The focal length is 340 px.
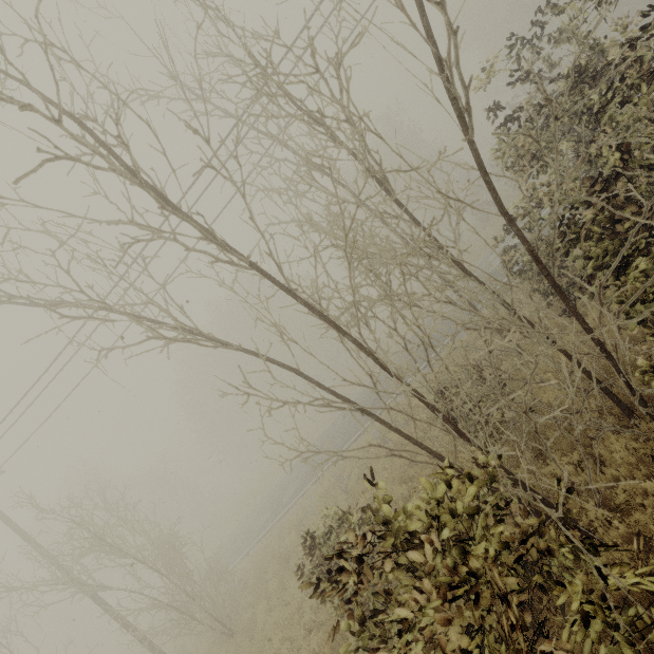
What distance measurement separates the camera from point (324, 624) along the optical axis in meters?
9.19

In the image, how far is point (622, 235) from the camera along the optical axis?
4.93 meters

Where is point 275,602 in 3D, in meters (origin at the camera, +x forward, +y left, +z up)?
(11.65, 1.80, -9.51)

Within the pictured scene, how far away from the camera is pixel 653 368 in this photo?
17.5 ft

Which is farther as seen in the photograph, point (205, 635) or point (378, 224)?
point (378, 224)

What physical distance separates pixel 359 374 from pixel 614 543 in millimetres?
24270

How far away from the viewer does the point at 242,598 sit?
14.1 metres

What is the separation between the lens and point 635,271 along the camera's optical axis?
4.64m

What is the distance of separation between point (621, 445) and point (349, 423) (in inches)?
620

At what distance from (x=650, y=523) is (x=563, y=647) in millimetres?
2906

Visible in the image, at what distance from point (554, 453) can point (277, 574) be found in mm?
12060

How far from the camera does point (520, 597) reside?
13.0 ft

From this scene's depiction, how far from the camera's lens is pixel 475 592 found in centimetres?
253

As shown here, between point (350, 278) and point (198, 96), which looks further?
point (198, 96)

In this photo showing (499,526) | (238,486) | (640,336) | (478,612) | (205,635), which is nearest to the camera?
(478,612)

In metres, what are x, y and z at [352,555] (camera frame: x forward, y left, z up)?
(3.12, -0.23, -2.10)

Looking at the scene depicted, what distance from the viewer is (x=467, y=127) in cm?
397

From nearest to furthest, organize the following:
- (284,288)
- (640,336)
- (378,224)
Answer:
(284,288) → (640,336) → (378,224)

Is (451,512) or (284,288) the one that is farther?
(284,288)

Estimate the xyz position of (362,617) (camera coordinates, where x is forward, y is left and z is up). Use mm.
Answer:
(3528, -371, -3025)

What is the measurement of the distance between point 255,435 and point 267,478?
13.8 meters
